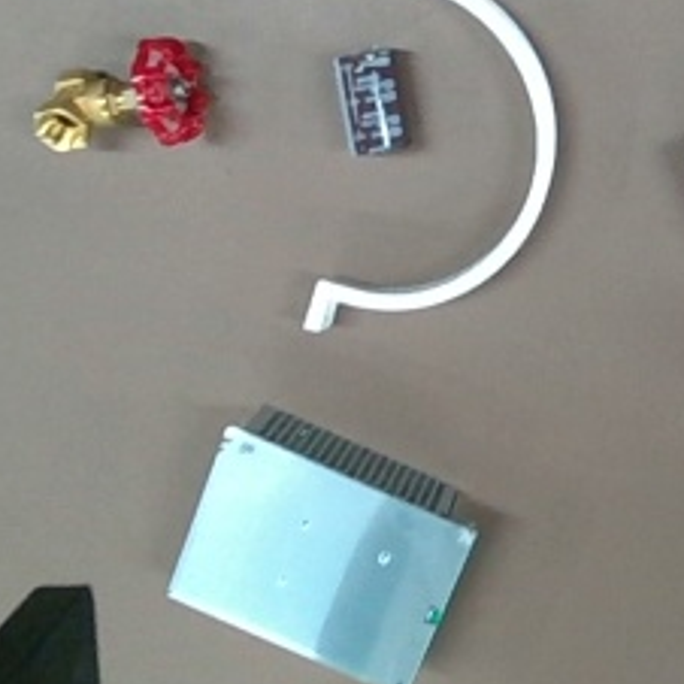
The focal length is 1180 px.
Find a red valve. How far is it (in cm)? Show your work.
Pixel: (174, 95)
Opposite edges: (158, 38), (185, 140)
Span in pixels = √((185 - 158)² + (140 - 38)²) = 106 px
True span ≈ 4.8 cm
Distance = focal length × true span / span in pixels = 1180 × 4.8 / 106 = 53.4 cm
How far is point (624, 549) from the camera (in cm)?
59.0
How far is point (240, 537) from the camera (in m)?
0.573
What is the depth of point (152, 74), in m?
0.525
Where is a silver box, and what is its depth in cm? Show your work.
Pixel: (328, 546)
Opposite edges: (204, 495), (450, 603)
Span in pixels = √((450 - 204)² + (603 - 495)²) = 269 px
True span ≈ 13.1 cm
Distance = focal length × true span / span in pixels = 1180 × 13.1 / 269 = 57.5 cm
